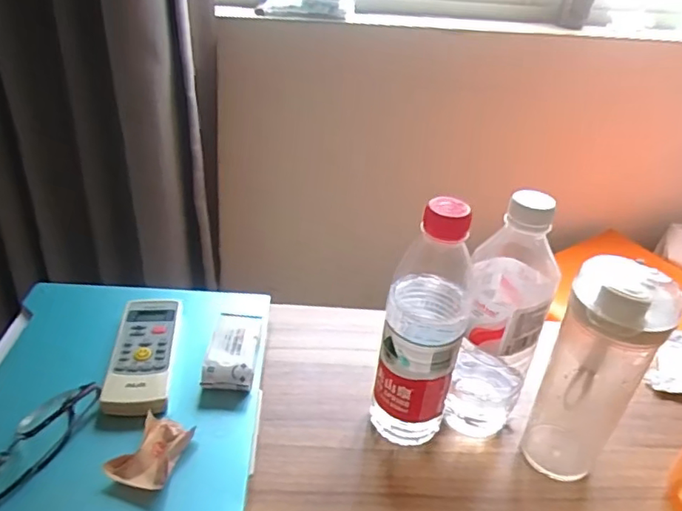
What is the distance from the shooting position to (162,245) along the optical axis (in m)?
1.224

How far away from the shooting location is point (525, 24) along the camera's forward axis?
134.9 cm

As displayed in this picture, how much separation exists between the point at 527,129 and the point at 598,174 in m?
0.240

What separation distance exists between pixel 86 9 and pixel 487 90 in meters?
0.935

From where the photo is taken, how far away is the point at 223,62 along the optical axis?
1.165 meters

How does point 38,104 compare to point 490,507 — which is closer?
point 490,507

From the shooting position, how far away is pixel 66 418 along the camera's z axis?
17.18 inches

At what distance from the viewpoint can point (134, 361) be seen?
1.595ft

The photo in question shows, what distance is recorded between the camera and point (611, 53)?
1.378 meters

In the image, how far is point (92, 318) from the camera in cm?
64.2

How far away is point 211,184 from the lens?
4.134 ft

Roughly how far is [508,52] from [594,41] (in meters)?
0.211

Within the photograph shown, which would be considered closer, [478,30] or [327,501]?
[327,501]

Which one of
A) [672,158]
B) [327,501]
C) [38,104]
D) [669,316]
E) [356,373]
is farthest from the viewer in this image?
[672,158]

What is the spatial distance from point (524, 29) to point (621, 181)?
1.627 ft

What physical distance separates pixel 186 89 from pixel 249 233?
0.412 metres

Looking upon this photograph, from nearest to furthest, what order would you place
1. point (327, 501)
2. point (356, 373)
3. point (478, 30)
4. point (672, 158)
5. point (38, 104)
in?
point (327, 501), point (356, 373), point (38, 104), point (478, 30), point (672, 158)

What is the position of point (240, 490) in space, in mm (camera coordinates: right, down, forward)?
(-76, 177, 414)

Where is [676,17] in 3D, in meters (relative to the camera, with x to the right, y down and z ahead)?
(0.793, -0.564, 1.319)

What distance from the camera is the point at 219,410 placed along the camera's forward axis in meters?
0.473

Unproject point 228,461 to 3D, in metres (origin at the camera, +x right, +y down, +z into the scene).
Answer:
(-0.088, 0.161, 0.429)

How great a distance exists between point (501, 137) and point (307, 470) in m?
1.206
